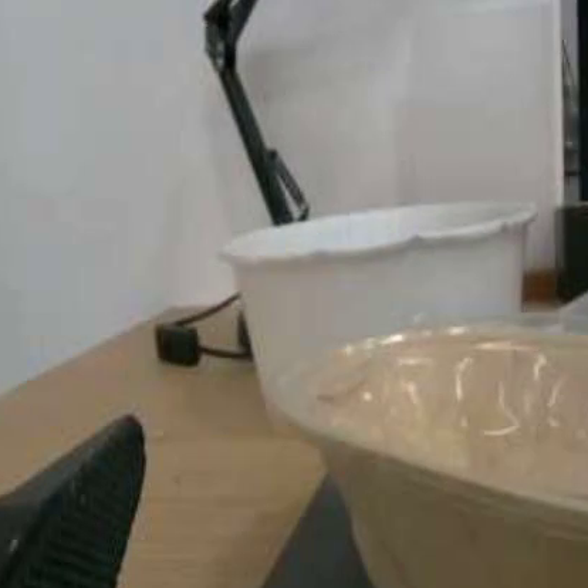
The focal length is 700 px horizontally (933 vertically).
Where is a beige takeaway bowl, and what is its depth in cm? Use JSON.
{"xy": [554, 514], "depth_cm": 17.0}
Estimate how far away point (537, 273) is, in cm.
75.2
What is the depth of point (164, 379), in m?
0.595
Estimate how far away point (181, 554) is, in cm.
32.8
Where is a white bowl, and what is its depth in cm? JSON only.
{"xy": [333, 280], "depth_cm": 40.7}
